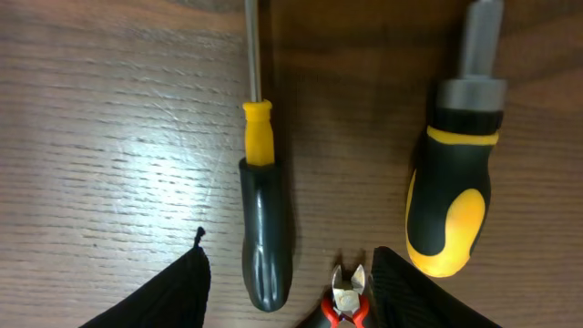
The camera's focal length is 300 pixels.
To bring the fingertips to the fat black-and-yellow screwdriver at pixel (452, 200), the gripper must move 6.2 cm right, 1.1 cm up and 2.5 cm forward.
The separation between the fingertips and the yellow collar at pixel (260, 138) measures 4.8 cm.
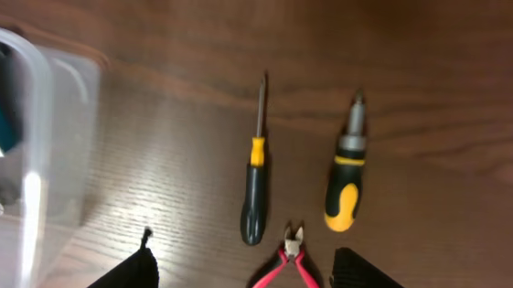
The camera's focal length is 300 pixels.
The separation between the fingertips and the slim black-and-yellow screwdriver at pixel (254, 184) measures 16.4 cm.
